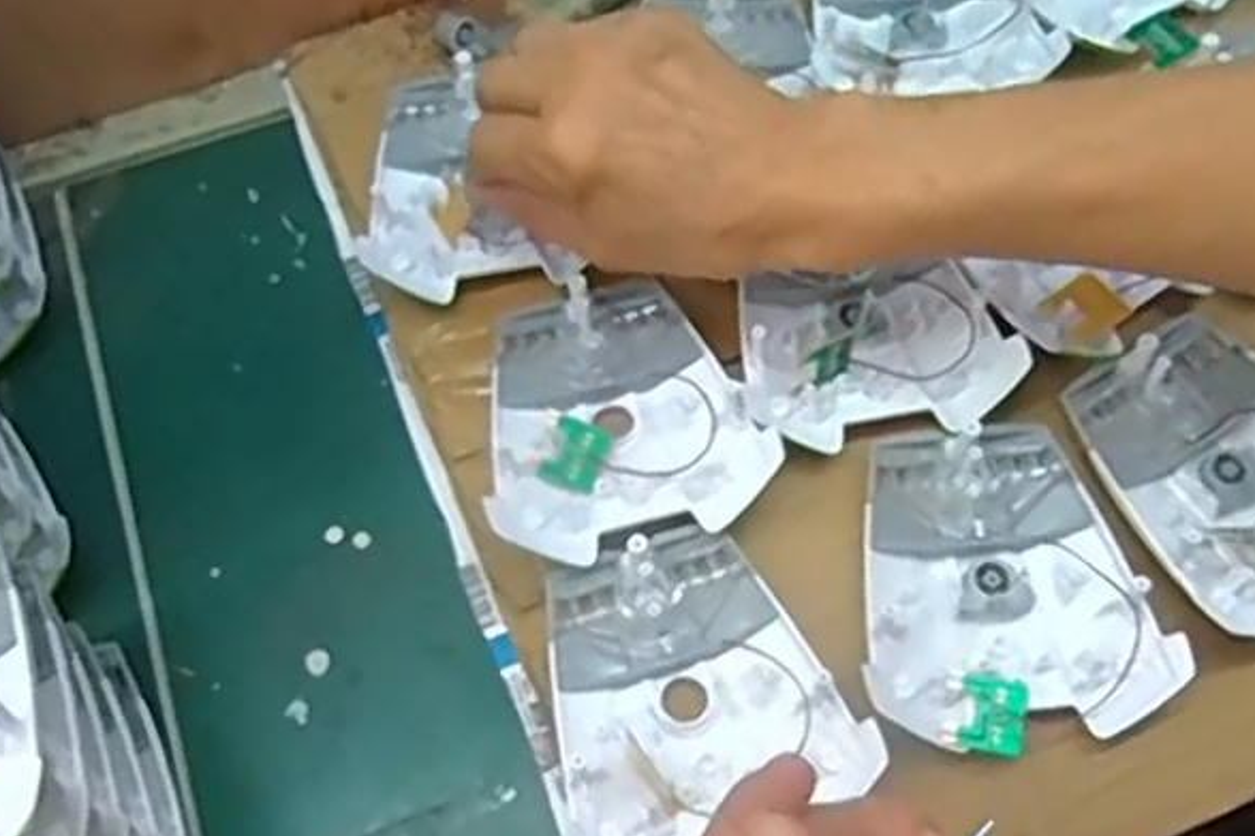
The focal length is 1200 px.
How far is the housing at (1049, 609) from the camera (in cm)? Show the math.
Endpoints: (863, 670), (1196, 668)
Real span ≈ 11.4 cm
Span in the image = √((1196 − 863)² + (670 − 668)²) = 333 px
Distance = focal length × real span / span in the image = 1200 × 11.4 / 333 = 41.1 cm
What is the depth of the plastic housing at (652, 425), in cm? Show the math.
Endpoints: (491, 446), (784, 446)
Real span ≈ 10.7 cm
Span in the image = 784 − 491 = 293 px
Distance = focal length × real span / span in the image = 1200 × 10.7 / 293 = 43.8 cm
